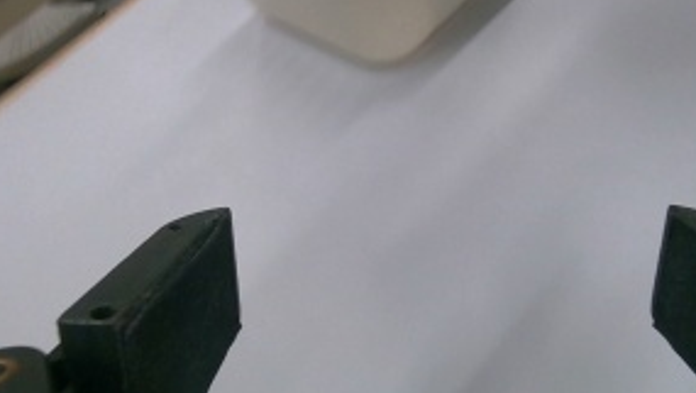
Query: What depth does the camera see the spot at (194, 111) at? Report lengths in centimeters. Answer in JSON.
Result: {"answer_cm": 30}
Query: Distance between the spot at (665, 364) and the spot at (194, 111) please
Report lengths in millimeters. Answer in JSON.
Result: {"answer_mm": 251}
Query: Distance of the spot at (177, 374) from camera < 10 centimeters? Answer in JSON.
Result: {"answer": true}
